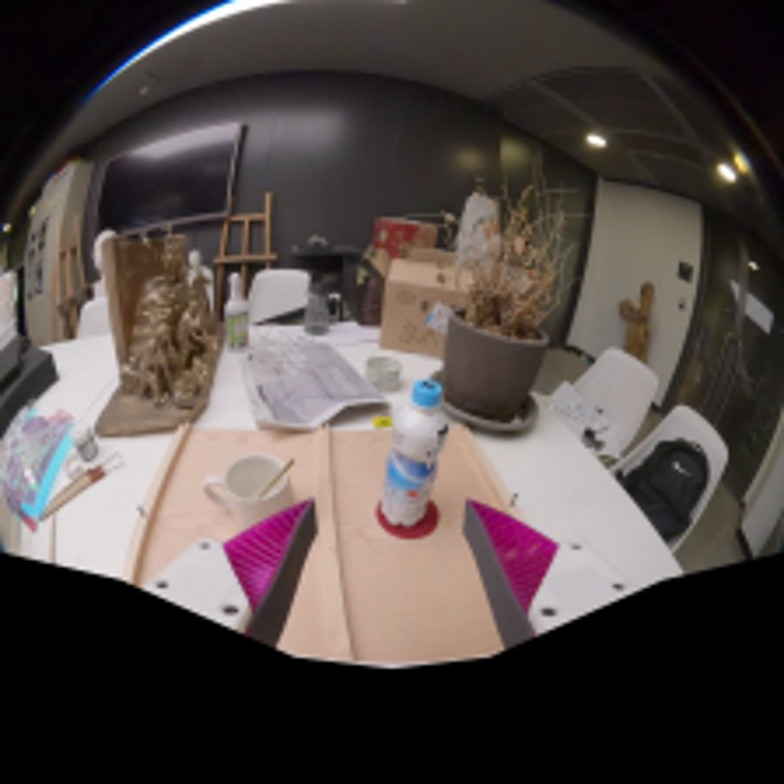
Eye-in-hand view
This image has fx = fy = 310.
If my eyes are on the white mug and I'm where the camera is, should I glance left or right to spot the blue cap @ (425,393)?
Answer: right
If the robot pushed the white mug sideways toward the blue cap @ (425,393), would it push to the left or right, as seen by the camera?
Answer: right
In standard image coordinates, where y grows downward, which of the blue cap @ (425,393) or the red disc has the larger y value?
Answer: the red disc
